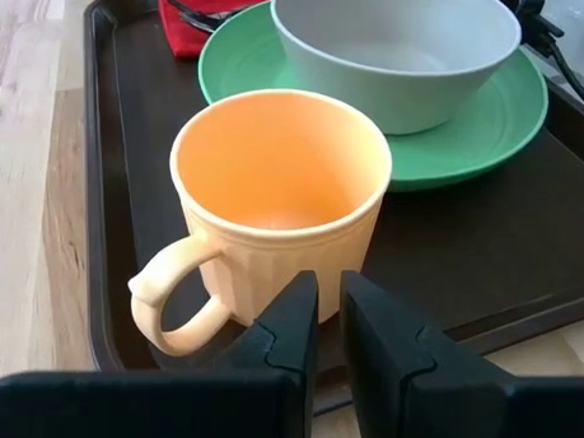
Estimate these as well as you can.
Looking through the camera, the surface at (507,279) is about 23.5 centimetres away.
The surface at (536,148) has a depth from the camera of 31.0 centimetres.
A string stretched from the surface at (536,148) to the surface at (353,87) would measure 15.7 centimetres.
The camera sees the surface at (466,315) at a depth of 22.0 centimetres.
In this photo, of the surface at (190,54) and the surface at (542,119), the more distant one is the surface at (190,54).
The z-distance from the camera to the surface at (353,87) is 26.3 centimetres.
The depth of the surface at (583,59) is 221.0 centimetres.
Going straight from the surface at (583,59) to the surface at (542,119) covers 253.6 centimetres.
